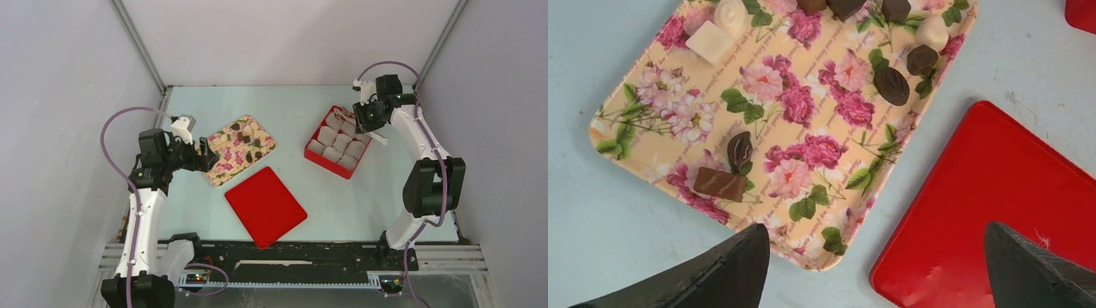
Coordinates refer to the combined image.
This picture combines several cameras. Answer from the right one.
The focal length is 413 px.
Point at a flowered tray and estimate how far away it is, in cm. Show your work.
Position in the image: (637, 133)
Edge pixels: (677, 8), (910, 139)
Span in pixels = sqrt((910 - 677)^2 + (139 - 8)^2) = 267 px
True span: about 21.6 cm
Depth = focal length * true span / span in pixels = 413 * 21.6 / 267 = 33.4 cm
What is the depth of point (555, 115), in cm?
30.8
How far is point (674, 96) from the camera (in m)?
0.326
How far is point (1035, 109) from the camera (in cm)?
40.4
